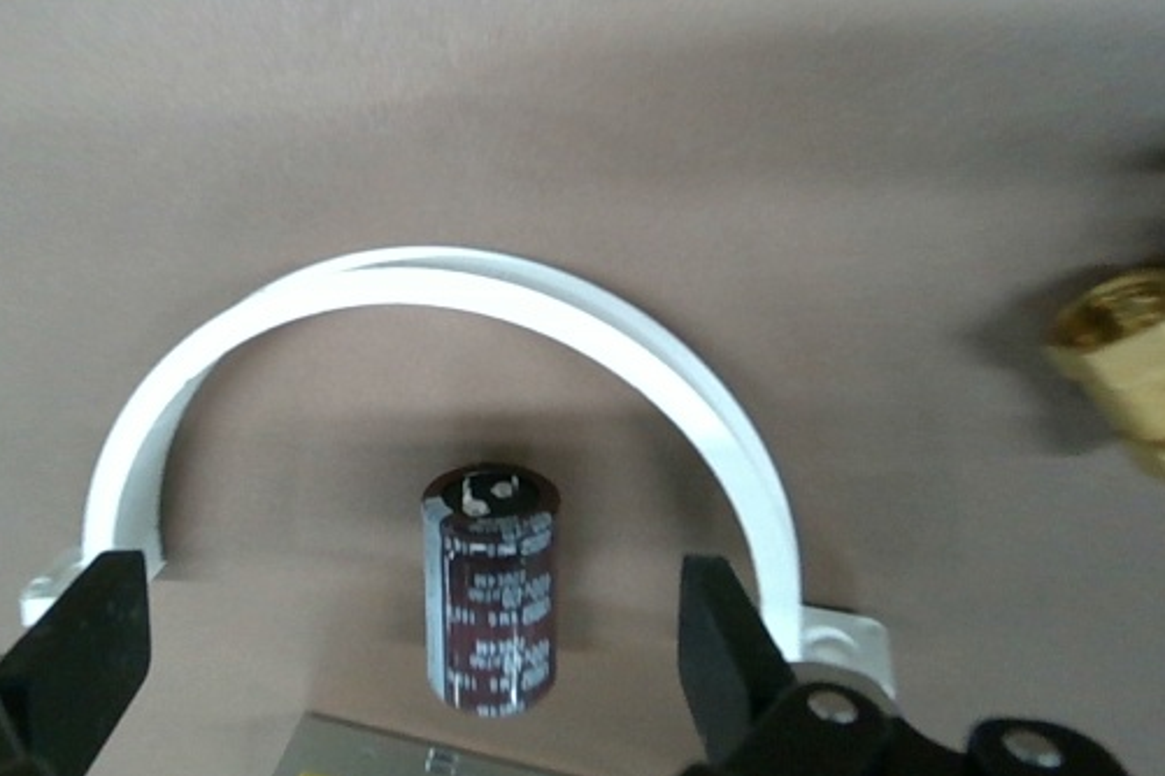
How wide does the hand have to open to take the short capacitor?
Answer: about 2.8 centimeters
How far back from the lens is the short capacitor?
Answer: about 18.9 centimeters
What would the short capacitor measure tip to tip?
Answer: about 5.2 centimeters
